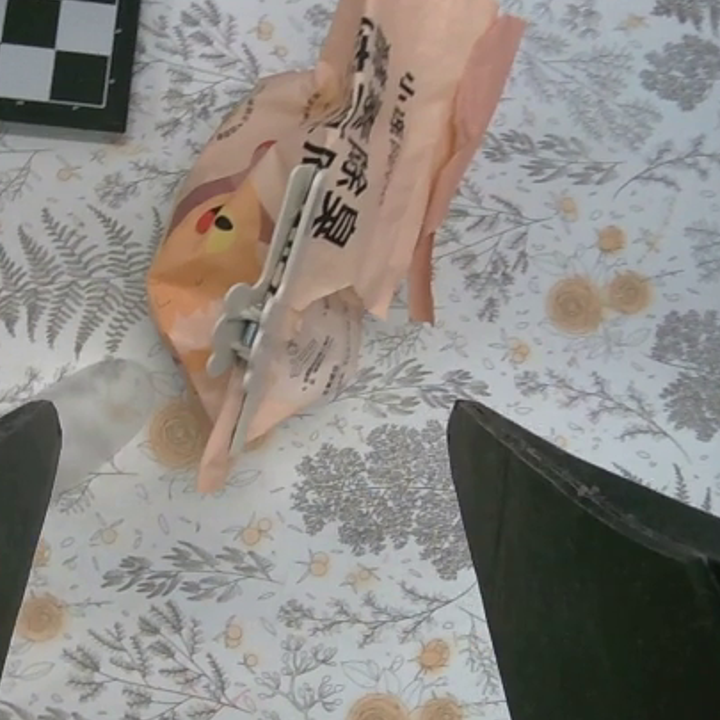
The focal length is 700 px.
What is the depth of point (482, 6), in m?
0.337
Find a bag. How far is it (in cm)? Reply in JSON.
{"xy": [390, 116], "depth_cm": 32.0}
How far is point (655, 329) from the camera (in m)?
0.479
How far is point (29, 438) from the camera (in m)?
0.131
